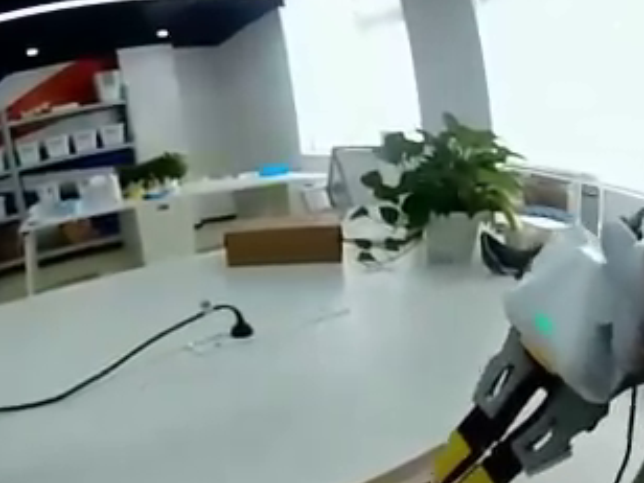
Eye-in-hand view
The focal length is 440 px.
Tell me how far into the scene the spot at pixel x=164, y=254 sits, measured from the camera. In feet, please. Just the number.
10.0
Distance from camera to the spot at pixel x=481, y=419: does it exceed 2 feet?
No
The spot at pixel x=415, y=262 closer than the spot at pixel x=450, y=34?
Yes
What's the range from the camera to the spot at pixel x=429, y=9? In feet, please. Just the number.
9.8
i need the depth for the spot at pixel x=42, y=469
In feet, please. Just the number.
1.2
Along the viewing direction, how far away is the spot at pixel x=452, y=76? In feet, please. Just the number.
9.9
